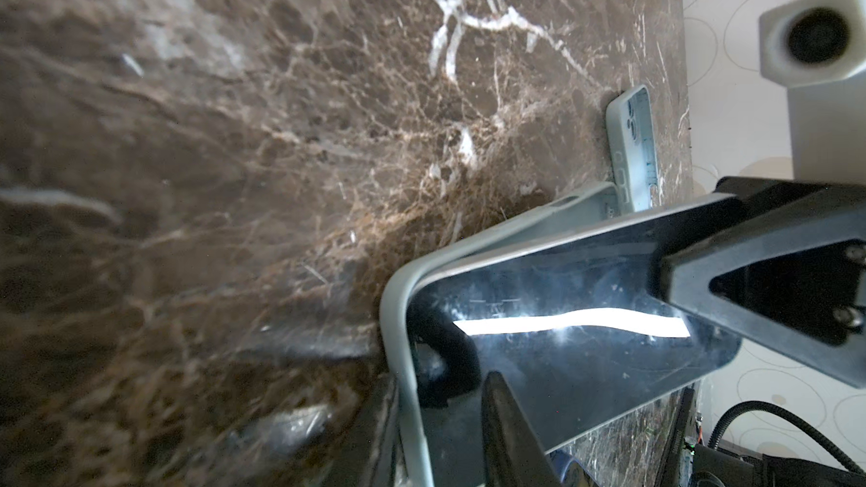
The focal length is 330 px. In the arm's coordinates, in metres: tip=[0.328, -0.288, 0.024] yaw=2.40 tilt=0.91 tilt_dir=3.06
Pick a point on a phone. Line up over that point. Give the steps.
Phone: at (556, 354)
Spot straight below the gripper: (434, 394)
Error right in the picture ~ 0.043 m
Error up in the picture ~ 0.003 m
Picture right, in the arm's axes = (cos(yaw), sin(yaw)) = (cos(2.40), sin(2.40)) = (-0.737, 0.675)
Picture up, in the arm's axes = (-sin(yaw), cos(yaw)) = (-0.675, -0.737)
Move = error right * picture right + error up * picture up = 0.043 * (-0.737, 0.675) + 0.003 * (-0.675, -0.737) = (-0.034, 0.027) m
New position = tip + move = (0.328, -0.288) + (-0.034, 0.027) = (0.294, -0.261) m
Distance to move = sqrt((-0.034)**2 + 0.027**2) = 0.043 m
Already lined up (within 0.02 m)? 0.043 >= 0.02, so no
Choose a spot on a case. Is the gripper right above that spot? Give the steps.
Case: at (400, 317)
Spot straight below the gripper: (434, 394)
Error right in the picture ~ -0.009 m
Error up in the picture ~ 0.022 m
Picture right, in the arm's axes = (cos(yaw), sin(yaw)) = (cos(2.40), sin(2.40)) = (-0.737, 0.675)
Picture up, in the arm's axes = (-sin(yaw), cos(yaw)) = (-0.675, -0.737)
Move = error right * picture right + error up * picture up = -0.009 * (-0.737, 0.675) + 0.022 * (-0.675, -0.737) = (-0.008, -0.022) m
New position = tip + move = (0.328, -0.288) + (-0.008, -0.022) = (0.320, -0.310) m
Distance to move = sqrt((-0.008)**2 + (-0.022)**2) = 0.023 m
Lined up (within 0.02 m)? 0.023 >= 0.02, so no
